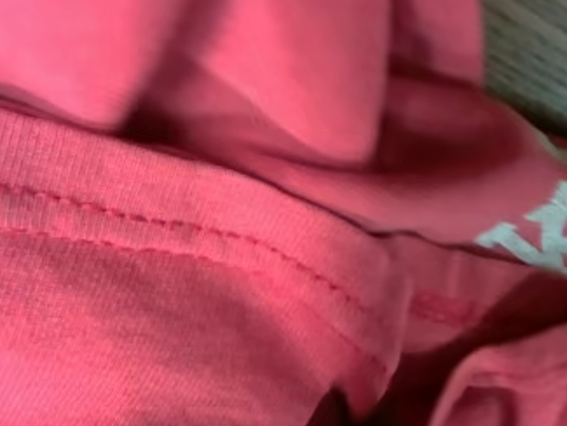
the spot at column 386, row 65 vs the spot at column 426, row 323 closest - The spot at column 386, row 65.
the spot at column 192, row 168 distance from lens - 93 millimetres.
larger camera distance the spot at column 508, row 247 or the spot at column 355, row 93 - The spot at column 508, row 247.
